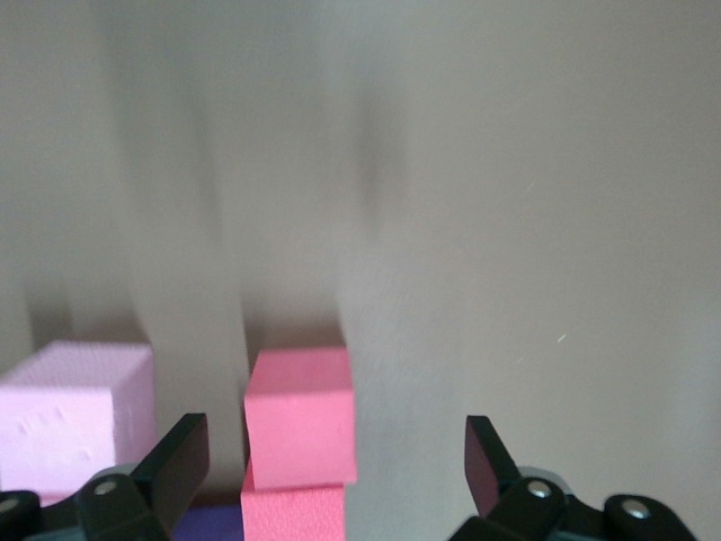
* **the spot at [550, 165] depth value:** 28.1 centimeters
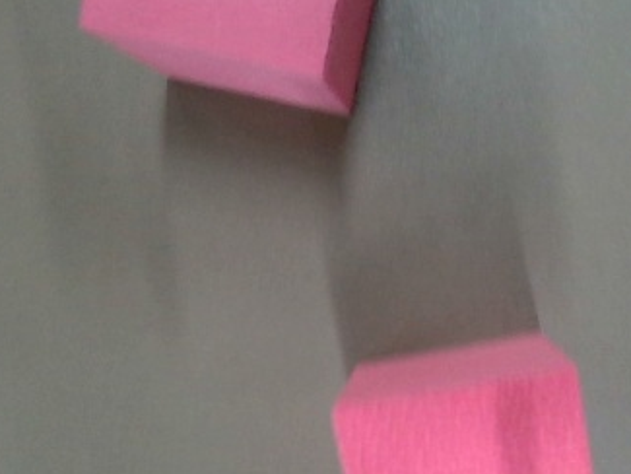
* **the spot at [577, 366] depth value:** 22.8 centimeters
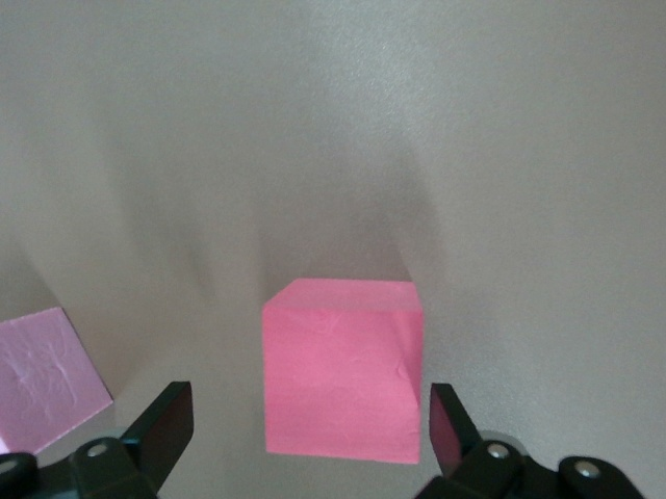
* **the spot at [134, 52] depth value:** 20.3 centimeters
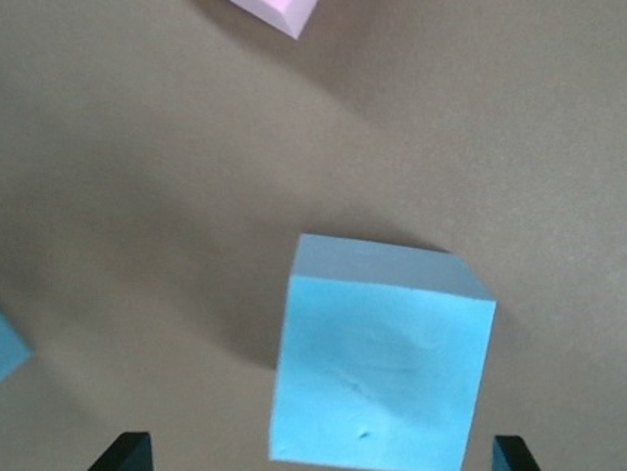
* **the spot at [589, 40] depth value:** 20.2 centimeters
